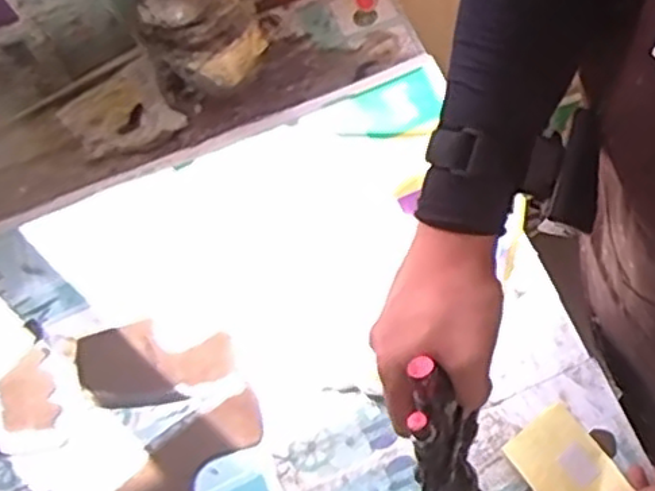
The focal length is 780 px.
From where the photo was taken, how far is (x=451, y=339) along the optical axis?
432 millimetres

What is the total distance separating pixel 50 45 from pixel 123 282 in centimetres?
27.5

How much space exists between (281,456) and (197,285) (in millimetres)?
189

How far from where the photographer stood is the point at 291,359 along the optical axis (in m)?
0.723

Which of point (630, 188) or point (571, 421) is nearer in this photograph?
point (630, 188)

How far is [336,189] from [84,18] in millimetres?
324

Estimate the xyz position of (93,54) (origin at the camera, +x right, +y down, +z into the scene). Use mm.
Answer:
(-236, -204, 910)

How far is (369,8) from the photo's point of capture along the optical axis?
34.98 inches

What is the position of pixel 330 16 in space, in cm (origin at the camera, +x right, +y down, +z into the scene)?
(0.8, -25.8, 89.9)

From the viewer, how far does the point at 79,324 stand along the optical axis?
2.630 feet

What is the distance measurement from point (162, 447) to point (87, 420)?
0.249 feet

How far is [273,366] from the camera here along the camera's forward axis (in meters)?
0.724

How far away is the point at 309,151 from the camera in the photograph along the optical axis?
822 millimetres

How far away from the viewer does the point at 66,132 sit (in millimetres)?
902

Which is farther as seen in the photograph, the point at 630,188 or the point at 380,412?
the point at 380,412

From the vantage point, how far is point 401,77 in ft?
2.731

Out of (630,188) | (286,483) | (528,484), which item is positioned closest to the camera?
(630,188)

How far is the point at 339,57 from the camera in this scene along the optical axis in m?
0.871

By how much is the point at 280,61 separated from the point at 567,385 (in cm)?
47.0

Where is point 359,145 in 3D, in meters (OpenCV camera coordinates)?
(0.037, -0.102, 0.805)

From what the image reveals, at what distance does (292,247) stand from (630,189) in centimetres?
42.4

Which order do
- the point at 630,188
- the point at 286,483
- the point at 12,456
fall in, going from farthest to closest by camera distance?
1. the point at 12,456
2. the point at 286,483
3. the point at 630,188

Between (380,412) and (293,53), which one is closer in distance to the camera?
(380,412)
